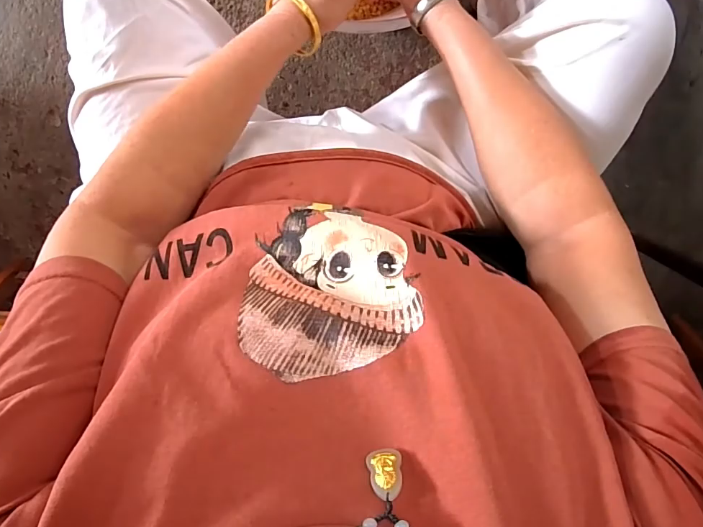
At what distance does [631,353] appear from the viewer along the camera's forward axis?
0.217 m

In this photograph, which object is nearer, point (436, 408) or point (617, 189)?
point (436, 408)

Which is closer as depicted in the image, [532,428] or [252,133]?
[532,428]

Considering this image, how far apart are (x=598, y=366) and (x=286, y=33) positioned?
1.066ft

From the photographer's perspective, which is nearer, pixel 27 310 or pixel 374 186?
pixel 27 310

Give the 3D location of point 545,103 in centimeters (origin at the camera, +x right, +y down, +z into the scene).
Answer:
(16.1, -12.5, 32.0)

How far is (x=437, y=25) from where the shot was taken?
334mm

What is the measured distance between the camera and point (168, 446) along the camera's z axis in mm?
152

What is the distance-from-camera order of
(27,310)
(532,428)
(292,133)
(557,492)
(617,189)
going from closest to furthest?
(557,492) < (532,428) < (27,310) < (292,133) < (617,189)

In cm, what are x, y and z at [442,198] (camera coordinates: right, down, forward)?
(7.1, -5.0, 33.9)

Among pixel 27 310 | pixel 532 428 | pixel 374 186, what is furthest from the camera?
pixel 374 186

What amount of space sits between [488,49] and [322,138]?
16.2 cm

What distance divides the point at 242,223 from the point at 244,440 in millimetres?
136

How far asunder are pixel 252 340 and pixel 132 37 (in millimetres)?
327

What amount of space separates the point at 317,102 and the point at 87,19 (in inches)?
19.49

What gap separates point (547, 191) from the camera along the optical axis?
0.313 m

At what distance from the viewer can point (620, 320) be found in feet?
0.797

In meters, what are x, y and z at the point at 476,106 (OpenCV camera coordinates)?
(0.105, -0.126, 0.337)

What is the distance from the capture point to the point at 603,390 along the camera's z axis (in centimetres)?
21.6

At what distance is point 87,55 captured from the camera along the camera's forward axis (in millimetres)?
342

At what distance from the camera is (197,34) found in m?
0.384

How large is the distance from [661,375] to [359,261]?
0.614ft

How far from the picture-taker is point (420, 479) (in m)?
0.169
